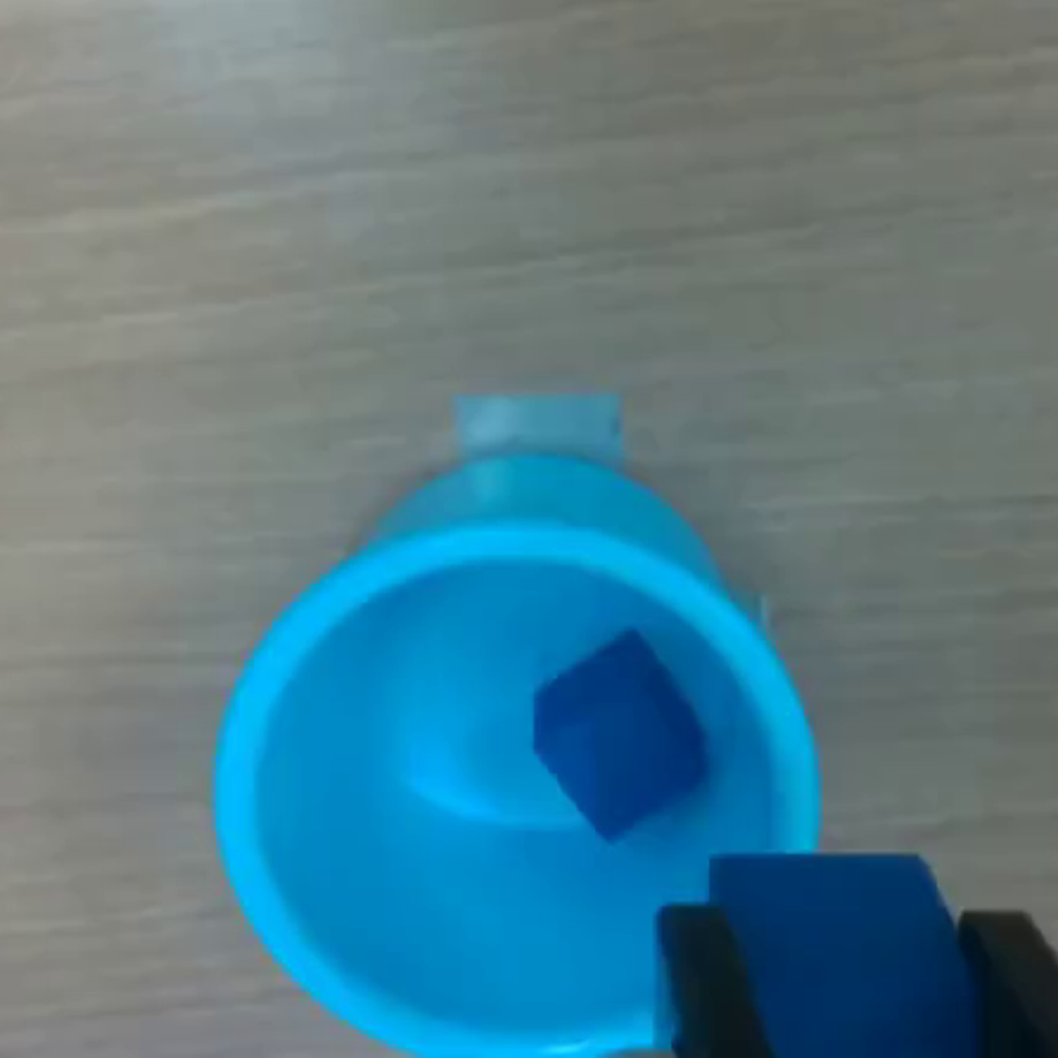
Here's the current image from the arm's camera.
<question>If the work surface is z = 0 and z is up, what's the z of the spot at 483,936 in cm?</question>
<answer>About 5.1 cm.</answer>
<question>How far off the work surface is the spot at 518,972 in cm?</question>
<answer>About 6.2 cm.</answer>
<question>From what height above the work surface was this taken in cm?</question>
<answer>About 28.6 cm.</answer>
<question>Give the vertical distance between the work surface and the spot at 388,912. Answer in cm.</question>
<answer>About 5.4 cm.</answer>
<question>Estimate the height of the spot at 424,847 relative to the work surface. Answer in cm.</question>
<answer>About 2.7 cm.</answer>
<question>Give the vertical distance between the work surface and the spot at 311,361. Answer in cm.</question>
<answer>About 0.0 cm.</answer>
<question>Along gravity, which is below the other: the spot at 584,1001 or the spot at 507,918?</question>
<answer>The spot at 507,918.</answer>
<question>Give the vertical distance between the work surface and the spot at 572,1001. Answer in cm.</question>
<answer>About 7.2 cm.</answer>
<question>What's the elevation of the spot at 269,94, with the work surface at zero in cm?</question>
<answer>About 0.0 cm.</answer>
